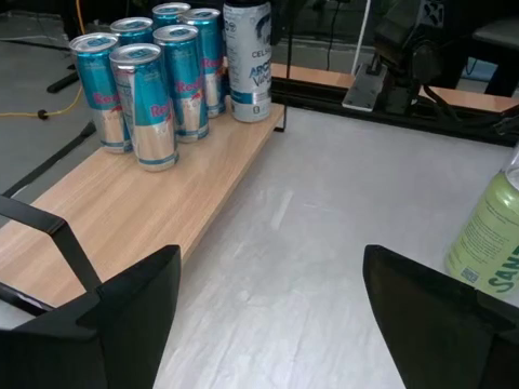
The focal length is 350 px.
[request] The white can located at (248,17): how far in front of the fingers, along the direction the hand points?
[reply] The white can located at (248,17): 345 millimeters.
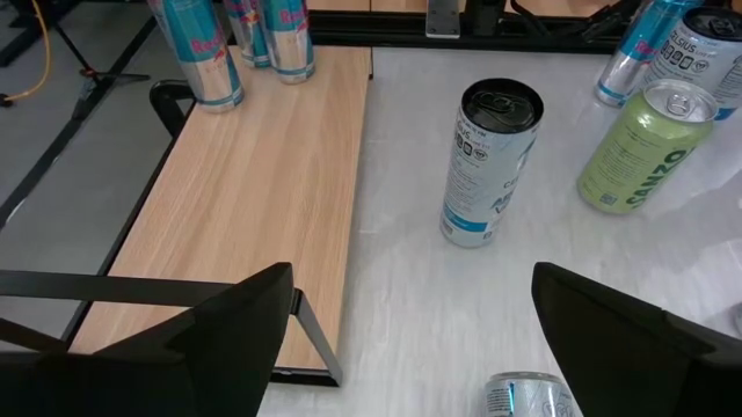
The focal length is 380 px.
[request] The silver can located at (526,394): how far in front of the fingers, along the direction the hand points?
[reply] The silver can located at (526,394): 89 millimeters.
